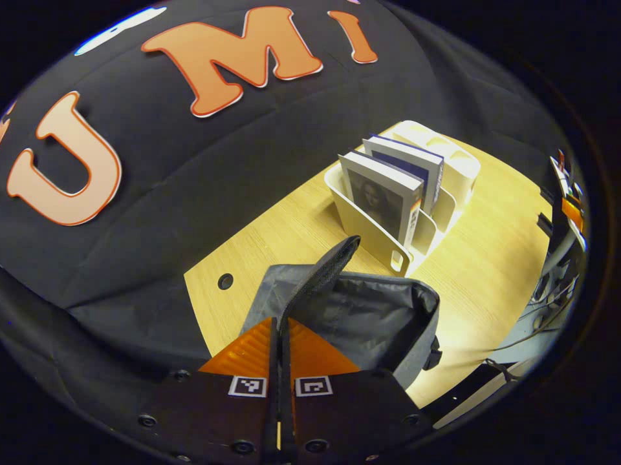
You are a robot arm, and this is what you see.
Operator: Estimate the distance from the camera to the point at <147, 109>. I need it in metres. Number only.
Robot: 0.232
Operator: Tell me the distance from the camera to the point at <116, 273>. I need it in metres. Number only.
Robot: 0.397
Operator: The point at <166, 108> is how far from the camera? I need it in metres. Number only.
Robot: 0.259
